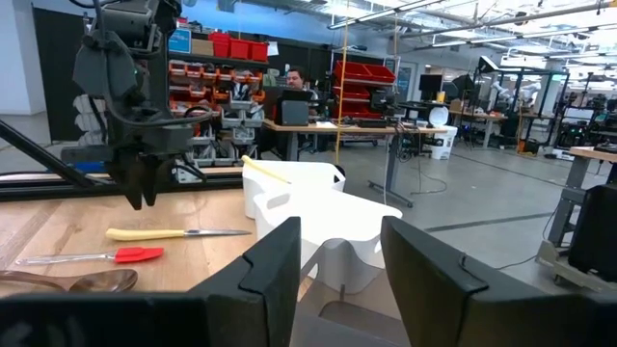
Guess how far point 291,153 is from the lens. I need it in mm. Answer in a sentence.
Point 291,153 appears at a camera distance of 2610mm.

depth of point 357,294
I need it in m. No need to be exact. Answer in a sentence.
The estimated depth of point 357,294 from the camera is 0.39m.

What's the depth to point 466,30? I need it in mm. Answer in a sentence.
Seen from the camera, point 466,30 lies at a depth of 5223mm.

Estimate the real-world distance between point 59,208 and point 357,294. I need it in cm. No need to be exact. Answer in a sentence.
The distance of point 59,208 from point 357,294 is about 54cm.

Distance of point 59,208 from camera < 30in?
Yes

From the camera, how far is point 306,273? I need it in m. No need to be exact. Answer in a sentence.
The distance from the camera to point 306,273 is 0.36m.

